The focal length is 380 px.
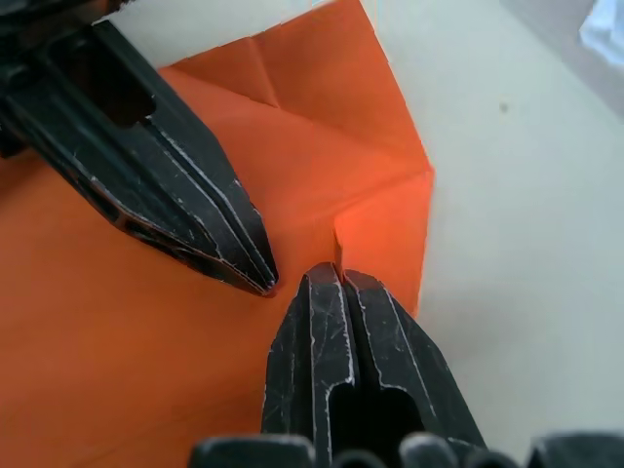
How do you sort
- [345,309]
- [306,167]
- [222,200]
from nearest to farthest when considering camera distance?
1. [345,309]
2. [222,200]
3. [306,167]

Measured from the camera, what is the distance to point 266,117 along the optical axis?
125mm

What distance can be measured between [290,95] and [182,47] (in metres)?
0.045

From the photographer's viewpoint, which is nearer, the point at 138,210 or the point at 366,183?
the point at 138,210

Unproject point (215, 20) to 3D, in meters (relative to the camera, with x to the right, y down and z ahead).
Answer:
(-0.038, -0.082, 0.147)

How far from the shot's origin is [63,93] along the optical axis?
0.283 ft

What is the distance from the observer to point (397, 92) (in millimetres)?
142

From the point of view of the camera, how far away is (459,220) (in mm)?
127

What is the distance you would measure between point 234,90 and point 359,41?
0.052 m

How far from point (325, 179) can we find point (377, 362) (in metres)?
0.068

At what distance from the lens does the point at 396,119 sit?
0.450ft

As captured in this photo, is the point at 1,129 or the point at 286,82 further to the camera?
the point at 286,82

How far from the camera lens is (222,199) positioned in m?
0.094

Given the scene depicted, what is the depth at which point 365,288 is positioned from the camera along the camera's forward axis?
8.0 centimetres

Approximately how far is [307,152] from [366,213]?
0.089 feet

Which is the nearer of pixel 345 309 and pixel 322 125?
pixel 345 309

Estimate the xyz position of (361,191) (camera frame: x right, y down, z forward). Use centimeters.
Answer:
(1.5, -1.2, 11.8)

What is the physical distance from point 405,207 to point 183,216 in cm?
6.7

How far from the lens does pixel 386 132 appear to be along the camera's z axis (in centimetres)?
13.3

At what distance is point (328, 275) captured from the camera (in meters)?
0.090

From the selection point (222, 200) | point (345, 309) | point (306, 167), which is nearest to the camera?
point (345, 309)

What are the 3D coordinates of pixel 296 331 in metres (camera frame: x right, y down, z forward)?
(-0.003, 0.018, 0.068)

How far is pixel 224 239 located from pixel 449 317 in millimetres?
67
